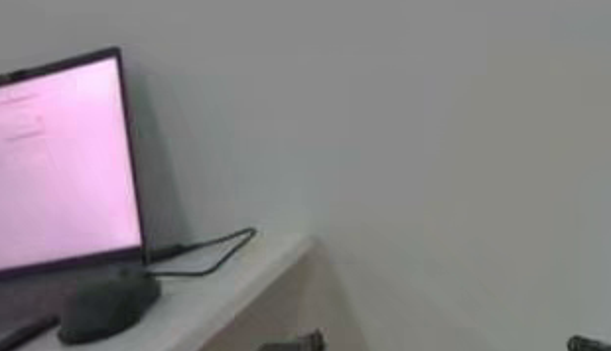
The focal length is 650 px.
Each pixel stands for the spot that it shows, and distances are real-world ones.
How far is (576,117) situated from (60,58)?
0.606 meters

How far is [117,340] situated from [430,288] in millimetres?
335

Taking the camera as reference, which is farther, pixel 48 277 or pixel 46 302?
pixel 48 277

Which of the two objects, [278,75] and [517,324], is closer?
[517,324]

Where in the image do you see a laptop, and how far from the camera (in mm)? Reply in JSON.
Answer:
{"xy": [10, 170], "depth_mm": 842}

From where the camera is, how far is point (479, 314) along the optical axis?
2.300 feet

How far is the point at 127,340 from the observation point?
0.537 metres

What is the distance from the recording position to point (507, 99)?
2.134 feet

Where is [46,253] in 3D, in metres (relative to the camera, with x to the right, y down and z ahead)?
(-0.294, 0.091, 0.816)

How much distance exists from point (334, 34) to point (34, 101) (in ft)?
1.219

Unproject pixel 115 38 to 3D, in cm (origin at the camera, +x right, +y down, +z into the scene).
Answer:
(-21.5, -15.9, 80.8)

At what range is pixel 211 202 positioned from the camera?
79.9 cm

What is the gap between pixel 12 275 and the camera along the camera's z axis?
2.738ft

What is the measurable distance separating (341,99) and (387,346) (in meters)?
0.288

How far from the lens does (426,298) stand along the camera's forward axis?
2.367ft

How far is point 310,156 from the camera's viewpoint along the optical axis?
29.25 inches

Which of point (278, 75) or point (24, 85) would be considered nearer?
point (278, 75)

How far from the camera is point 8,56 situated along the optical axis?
2.840 ft
